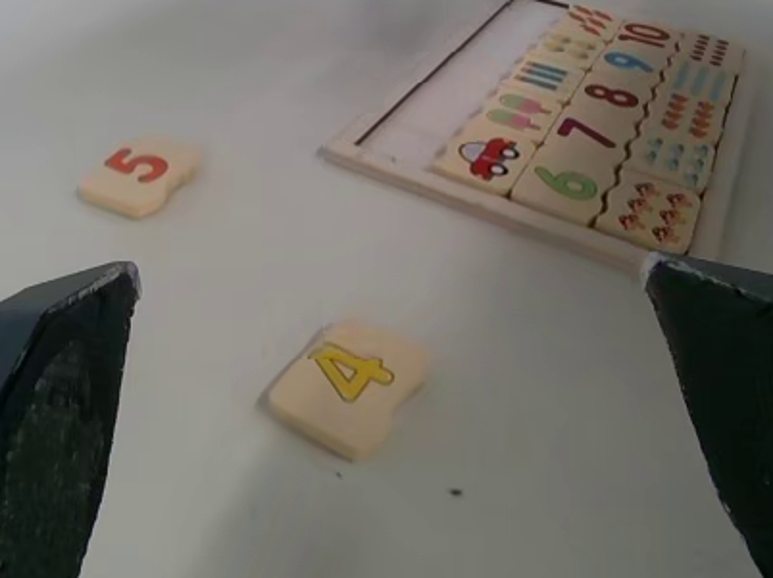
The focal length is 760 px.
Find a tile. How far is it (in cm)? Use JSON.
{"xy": [343, 392], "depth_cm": 17.8}
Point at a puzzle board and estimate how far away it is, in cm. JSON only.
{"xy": [573, 123], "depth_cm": 28.4}
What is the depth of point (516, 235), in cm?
23.3
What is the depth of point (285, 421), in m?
0.17
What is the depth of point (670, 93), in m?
0.31
